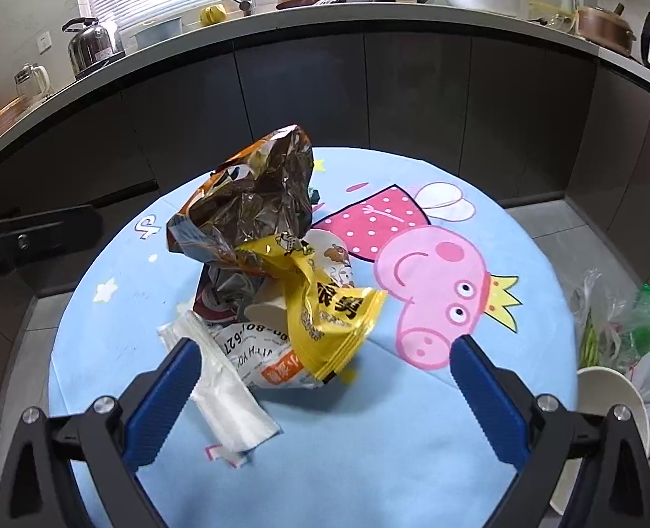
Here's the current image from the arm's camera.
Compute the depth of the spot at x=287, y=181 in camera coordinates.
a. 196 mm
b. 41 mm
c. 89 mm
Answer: a
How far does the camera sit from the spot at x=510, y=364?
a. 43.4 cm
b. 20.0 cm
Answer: b
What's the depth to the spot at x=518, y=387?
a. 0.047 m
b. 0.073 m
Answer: b
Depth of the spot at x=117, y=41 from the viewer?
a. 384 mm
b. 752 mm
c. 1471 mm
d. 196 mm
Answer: b
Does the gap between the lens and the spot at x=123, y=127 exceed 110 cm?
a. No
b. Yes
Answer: a
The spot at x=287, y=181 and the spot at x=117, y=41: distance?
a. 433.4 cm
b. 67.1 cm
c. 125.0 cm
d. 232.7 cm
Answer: c
